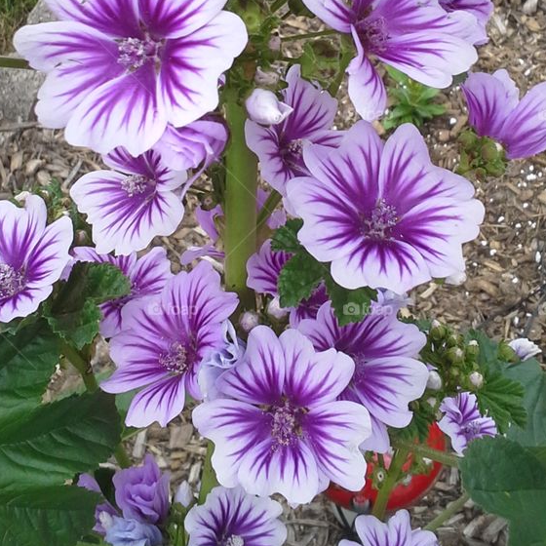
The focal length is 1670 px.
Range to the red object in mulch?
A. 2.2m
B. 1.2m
B. 1.2m

